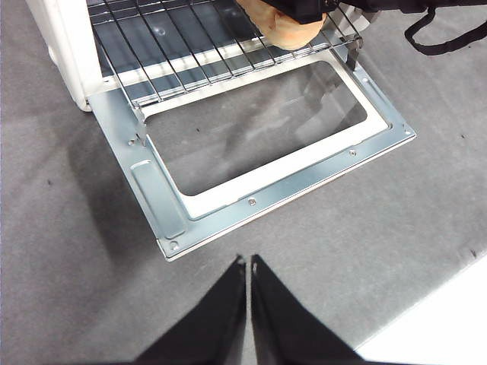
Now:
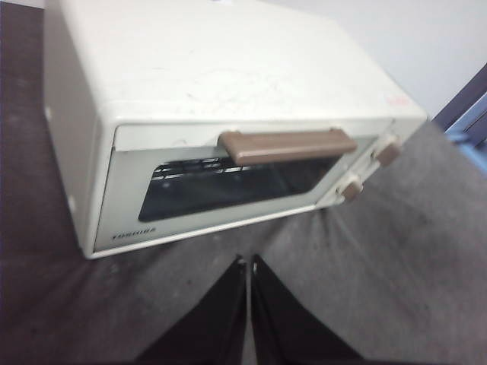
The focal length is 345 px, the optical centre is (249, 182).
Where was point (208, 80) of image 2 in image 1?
out of view
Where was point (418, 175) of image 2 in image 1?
out of view
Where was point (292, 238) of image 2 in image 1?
[307, 78]
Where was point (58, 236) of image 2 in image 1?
[56, 97]
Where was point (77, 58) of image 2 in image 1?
out of view
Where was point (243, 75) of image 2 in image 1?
out of view
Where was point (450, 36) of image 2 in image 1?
out of view
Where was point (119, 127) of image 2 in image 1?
out of view
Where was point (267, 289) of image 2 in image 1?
on the gripper
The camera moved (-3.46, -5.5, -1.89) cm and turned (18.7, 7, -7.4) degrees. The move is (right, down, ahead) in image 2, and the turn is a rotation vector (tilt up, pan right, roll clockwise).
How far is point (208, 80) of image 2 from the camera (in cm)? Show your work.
Match in image 1: out of view, so can't triangulate
Depth by eye ≈ 26.2 cm
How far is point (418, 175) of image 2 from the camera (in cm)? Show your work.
Match in image 1: out of view, so can't triangulate
Depth by eye ≈ 74.4 cm
